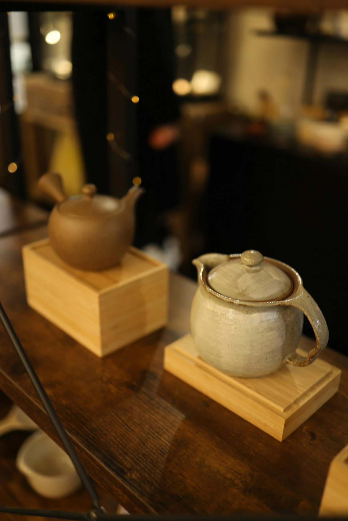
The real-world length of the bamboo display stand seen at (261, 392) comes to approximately 6.7 in.
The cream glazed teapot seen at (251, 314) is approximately 6.2 in in width.
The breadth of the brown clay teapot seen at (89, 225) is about 5.1 in.
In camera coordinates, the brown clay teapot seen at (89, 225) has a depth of 35.3 in.
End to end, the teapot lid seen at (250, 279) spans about 3.4 in.
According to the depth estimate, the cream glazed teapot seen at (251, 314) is 30.5 in from the camera.
